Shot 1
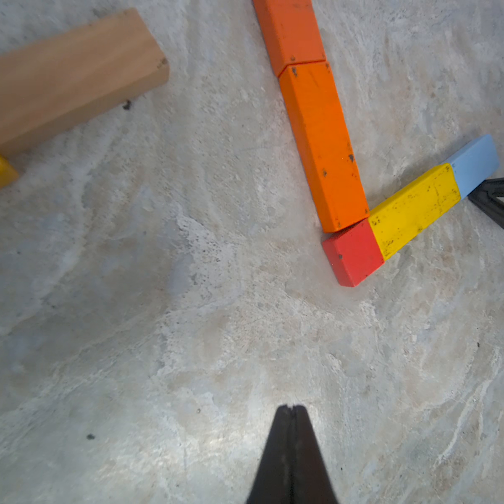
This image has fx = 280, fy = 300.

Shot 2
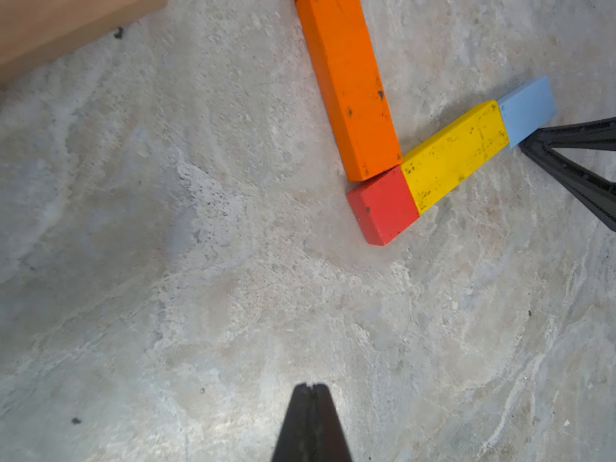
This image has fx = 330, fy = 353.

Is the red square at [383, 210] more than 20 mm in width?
Yep

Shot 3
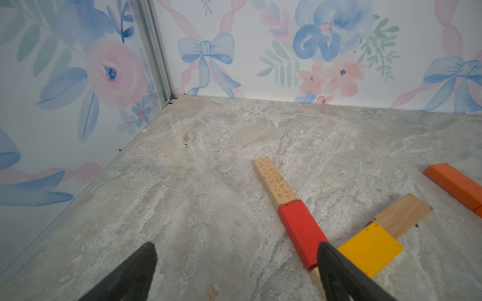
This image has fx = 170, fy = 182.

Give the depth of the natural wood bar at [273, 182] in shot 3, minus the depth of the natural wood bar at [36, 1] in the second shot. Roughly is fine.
107 mm

